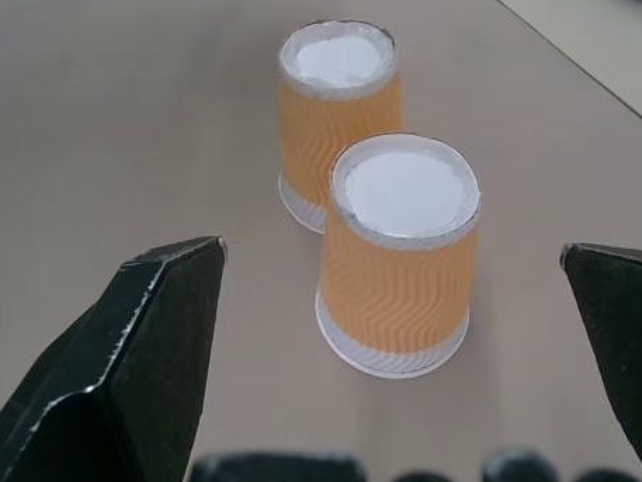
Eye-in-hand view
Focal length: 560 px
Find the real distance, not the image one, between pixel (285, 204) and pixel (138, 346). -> ~0.231 m
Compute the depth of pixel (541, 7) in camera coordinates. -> 0.419 m or so.
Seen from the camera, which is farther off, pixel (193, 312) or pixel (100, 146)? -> Pixel (100, 146), I'd say.
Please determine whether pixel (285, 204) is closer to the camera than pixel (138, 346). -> No
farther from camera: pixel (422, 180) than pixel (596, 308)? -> Yes
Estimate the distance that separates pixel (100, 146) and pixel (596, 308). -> 0.302 m
